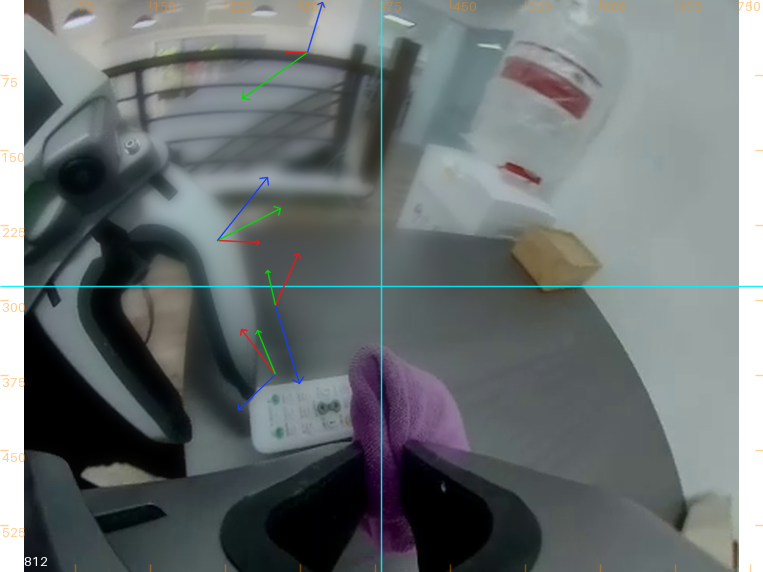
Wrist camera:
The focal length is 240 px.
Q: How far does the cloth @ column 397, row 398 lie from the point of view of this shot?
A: about 10.0 cm
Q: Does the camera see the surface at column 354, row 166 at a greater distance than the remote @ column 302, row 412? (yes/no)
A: yes
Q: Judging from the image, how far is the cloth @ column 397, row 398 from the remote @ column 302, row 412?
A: about 10.4 cm
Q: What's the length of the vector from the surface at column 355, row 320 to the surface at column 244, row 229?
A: about 20.1 cm
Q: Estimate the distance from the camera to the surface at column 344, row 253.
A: about 32.0 cm
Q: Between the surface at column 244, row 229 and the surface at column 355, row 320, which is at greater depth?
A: the surface at column 244, row 229
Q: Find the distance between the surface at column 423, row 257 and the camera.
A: about 36.3 cm
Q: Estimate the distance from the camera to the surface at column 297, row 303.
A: about 24.3 cm
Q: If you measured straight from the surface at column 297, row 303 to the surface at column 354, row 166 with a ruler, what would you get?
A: about 197.2 cm
